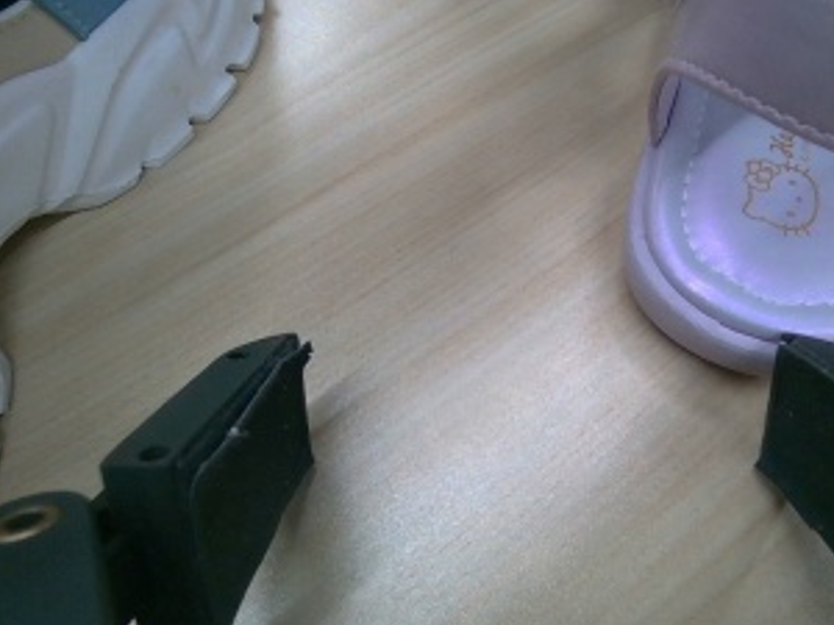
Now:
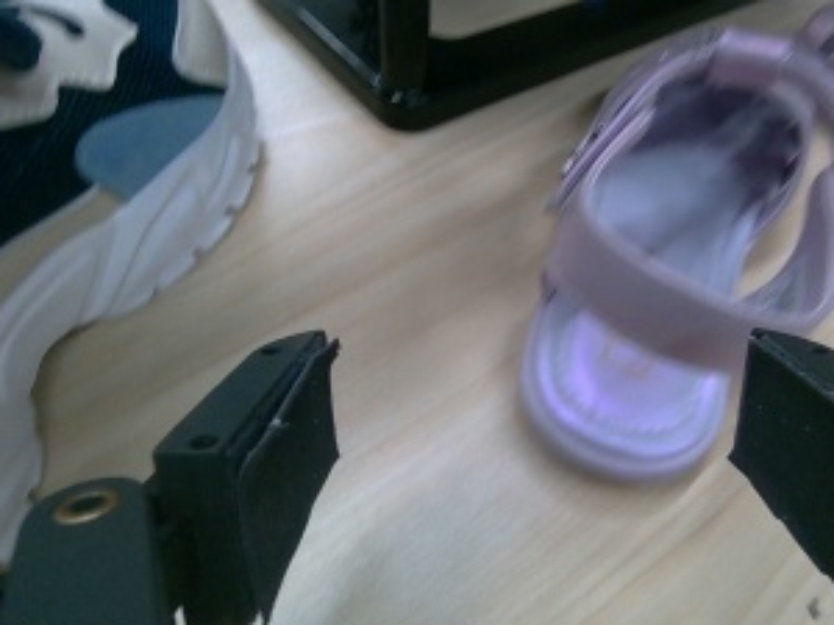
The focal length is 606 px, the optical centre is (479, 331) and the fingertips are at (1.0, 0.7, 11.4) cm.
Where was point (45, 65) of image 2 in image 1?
out of view
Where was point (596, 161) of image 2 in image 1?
out of view
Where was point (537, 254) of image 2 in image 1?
[633, 97]
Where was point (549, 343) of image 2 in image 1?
[666, 196]
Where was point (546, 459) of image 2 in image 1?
[672, 353]
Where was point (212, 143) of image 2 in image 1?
out of view
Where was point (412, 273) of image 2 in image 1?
[469, 132]
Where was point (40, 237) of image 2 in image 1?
out of view
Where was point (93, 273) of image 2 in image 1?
[49, 135]
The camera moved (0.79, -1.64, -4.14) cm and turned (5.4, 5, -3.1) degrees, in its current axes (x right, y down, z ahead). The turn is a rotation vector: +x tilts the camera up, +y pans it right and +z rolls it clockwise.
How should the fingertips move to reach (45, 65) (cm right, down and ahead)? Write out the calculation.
Same point in image 1: out of view, so can't triangulate
Depth ≈ 13.2 cm
Right of the camera ≈ -9.6 cm
Down from the camera ≈ -5.9 cm
Offset = (right, down, depth) - fingertips = (-9.6, -5.9, 13.2) - (1.0, 0.7, 11.4) = (-10.6, -6.6, 1.8) cm
Between the fingers? no
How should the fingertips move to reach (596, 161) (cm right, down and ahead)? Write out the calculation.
Same point in image 1: out of view, so can't triangulate
Depth ≈ 15.2 cm
Right of the camera = (x - centre x) * depth / focal length = (596 - 479) * 15.2 / 606 = 2.9 cm
Down from the camera = (y - centre y) * depth / focal length = (161 - 331) * 15.2 / 606 = -4.3 cm
Offset = (right, down, depth) - fingertips = (2.9, -4.3, 15.2) - (1.0, 0.7, 11.4) = (1.9, -5.0, 3.8) cm
Between the fingers? no
